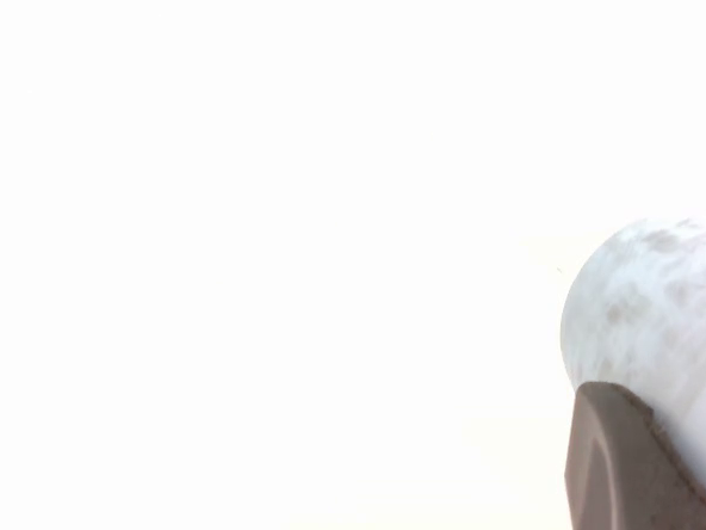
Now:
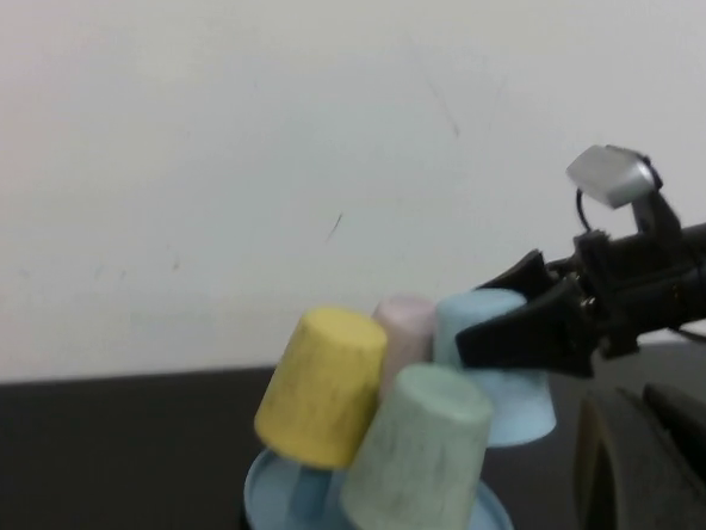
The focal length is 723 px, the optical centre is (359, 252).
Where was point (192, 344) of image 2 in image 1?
out of view
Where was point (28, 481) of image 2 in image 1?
out of view
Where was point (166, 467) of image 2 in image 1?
out of view
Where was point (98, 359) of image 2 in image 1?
out of view
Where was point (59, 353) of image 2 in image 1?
out of view
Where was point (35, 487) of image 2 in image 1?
out of view
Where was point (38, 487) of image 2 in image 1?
out of view
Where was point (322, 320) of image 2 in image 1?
out of view
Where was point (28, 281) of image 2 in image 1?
out of view
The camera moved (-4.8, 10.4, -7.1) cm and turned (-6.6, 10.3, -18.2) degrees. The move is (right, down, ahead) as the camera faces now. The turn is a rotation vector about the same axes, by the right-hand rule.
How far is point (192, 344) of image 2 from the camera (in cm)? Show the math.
Match in image 1: out of view, so can't triangulate
Depth by eye ~ 66.7 cm
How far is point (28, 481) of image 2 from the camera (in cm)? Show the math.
Match in image 1: out of view, so can't triangulate
Depth by eye ~ 46.7 cm
